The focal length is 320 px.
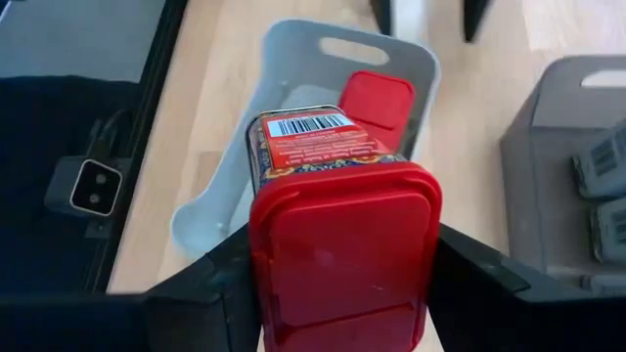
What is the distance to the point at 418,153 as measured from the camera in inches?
11.78

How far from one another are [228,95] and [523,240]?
1.010ft

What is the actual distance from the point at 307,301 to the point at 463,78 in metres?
0.316

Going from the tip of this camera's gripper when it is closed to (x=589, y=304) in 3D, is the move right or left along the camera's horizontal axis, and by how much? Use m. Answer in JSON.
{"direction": "right", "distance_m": 0.029}

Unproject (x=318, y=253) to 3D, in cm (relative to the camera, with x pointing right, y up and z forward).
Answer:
(0.2, -1.7, 7.2)

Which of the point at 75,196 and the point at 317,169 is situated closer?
the point at 317,169

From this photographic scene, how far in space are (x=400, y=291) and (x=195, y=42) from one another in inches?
15.53

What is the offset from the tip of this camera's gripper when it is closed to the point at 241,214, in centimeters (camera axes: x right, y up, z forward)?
(-7.6, -1.7, 18.8)

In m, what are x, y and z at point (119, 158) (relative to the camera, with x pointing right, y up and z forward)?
(-0.196, 0.018, 0.322)

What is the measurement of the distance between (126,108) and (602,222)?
457mm

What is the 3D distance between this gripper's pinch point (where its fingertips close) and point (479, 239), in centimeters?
20.7

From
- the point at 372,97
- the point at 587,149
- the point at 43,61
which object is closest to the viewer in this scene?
the point at 372,97

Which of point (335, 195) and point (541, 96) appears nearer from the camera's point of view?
point (335, 195)

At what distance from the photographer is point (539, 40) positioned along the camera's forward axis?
32.3cm

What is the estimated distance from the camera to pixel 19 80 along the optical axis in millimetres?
381

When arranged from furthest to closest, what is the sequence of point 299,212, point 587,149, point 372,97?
point 587,149 > point 372,97 > point 299,212

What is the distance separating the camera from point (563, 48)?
1.039 feet

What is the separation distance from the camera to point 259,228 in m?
0.067

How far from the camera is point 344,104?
0.737ft

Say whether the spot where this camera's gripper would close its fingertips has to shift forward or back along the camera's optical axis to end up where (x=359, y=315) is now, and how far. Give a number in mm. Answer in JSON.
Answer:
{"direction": "back", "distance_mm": 27}

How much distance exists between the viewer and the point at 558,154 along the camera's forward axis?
277 mm

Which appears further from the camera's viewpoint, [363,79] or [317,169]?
[363,79]

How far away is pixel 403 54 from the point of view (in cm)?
24.3

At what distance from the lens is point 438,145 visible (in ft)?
0.982

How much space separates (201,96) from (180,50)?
7.9 centimetres

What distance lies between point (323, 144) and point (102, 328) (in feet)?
0.217

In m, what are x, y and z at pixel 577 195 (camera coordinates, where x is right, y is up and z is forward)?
(0.225, -0.016, 0.266)
